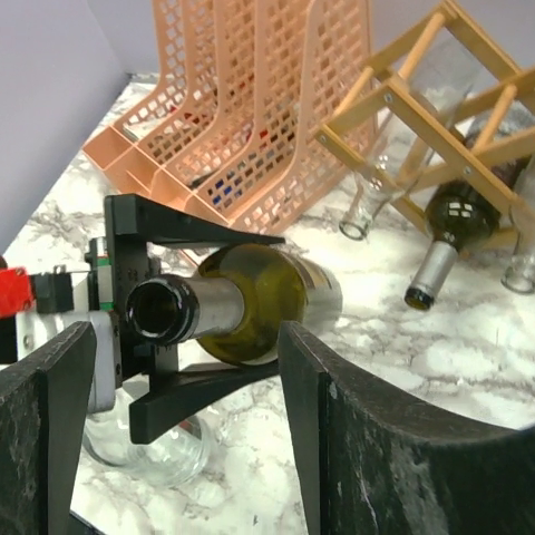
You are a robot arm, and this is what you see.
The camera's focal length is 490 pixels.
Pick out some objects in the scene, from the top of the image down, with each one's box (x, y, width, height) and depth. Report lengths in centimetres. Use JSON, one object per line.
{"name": "orange plastic basket", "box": [84, 0, 286, 233], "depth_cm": 73.2}
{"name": "clear glass cup", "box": [339, 38, 144, 203], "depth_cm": 51.2}
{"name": "dark wine bottle", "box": [125, 244, 218, 122], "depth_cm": 23.7}

